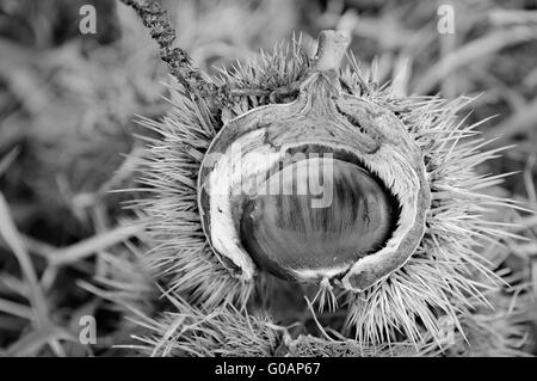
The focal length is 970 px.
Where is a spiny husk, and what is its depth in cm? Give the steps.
Location: (370, 309)
Edges: (137, 206), (510, 234)
Span in the image = √((510 - 137)² + (234 - 206)²) = 374 px
Actual span ≈ 6.3 cm
Distance from the camera = focal length × actual span / span in the image = 970 × 6.3 / 374 = 16.3 cm
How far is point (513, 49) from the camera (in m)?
0.23
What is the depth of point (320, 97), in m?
0.15
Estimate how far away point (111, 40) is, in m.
0.23
